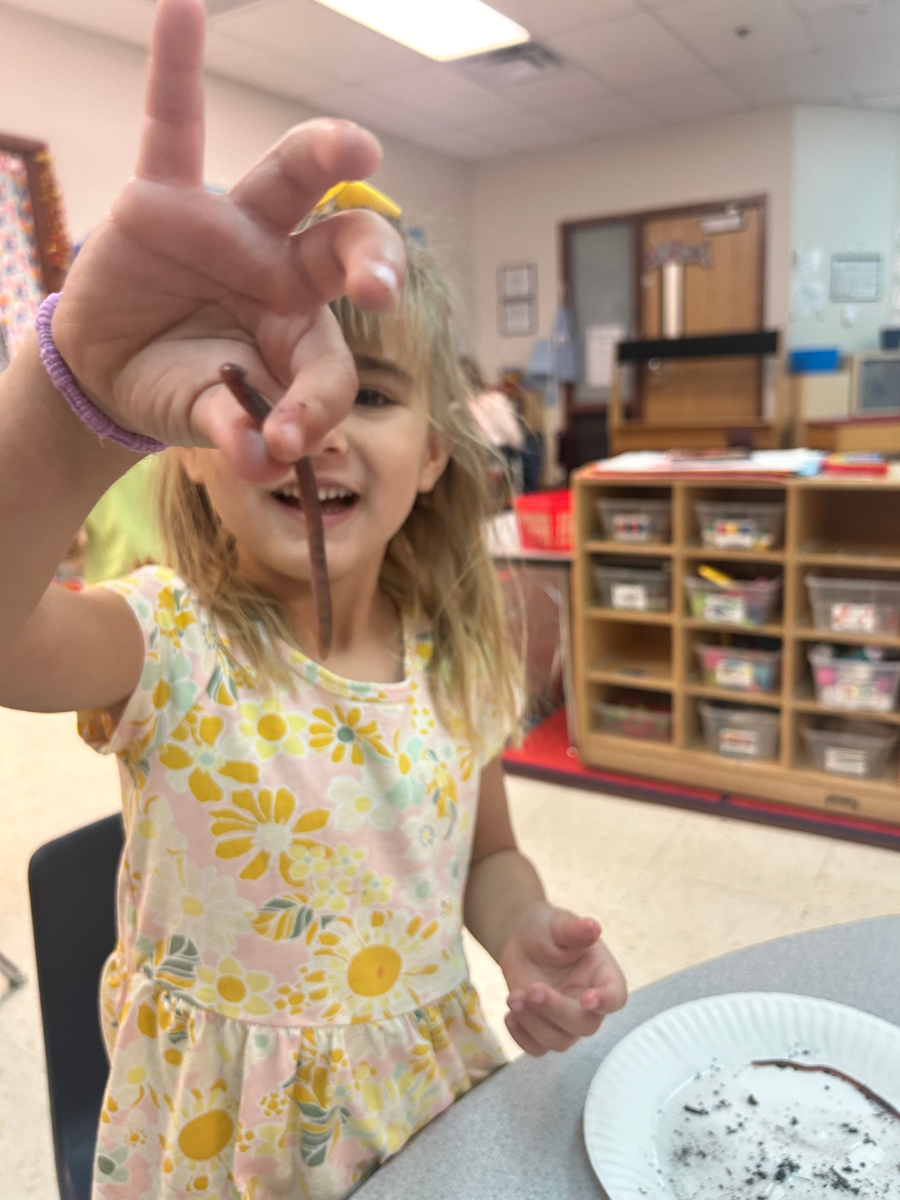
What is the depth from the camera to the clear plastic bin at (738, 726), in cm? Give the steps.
Opposite edges: (701, 721), (778, 733)
True span parallel to the image plane ≈ 21.8 cm
Span in the image = sqrt((778 - 701)^2 + (733 - 721)^2) = 78 px
Focal length ≈ 880 px
Distance = focal length * true span / span in the image = 880 * 21.8 / 78 = 245.9 cm
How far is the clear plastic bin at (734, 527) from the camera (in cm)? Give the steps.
Opposite edges: (699, 523), (783, 524)
True span parallel to the image plane ≈ 21.9 cm
Span in the image = sqrt((783 - 699)^2 + (524 - 523)^2) = 84 px
Distance = focal length * true span / span in the image = 880 * 21.9 / 84 = 229.4 cm
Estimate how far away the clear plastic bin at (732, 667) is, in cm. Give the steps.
Opposite edges: (700, 665), (779, 673)
True span parallel to the image plane ≈ 21.5 cm
Span in the image = sqrt((779 - 700)^2 + (673 - 665)^2) = 79 px
Distance = focal length * true span / span in the image = 880 * 21.5 / 79 = 239.5 cm
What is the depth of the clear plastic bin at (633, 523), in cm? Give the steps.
Opposite edges: (599, 520), (670, 520)
True span parallel to the image plane ≈ 19.7 cm
Span in the image = 670 - 599 = 71 px
Distance = focal length * true span / span in the image = 880 * 19.7 / 71 = 244.2 cm
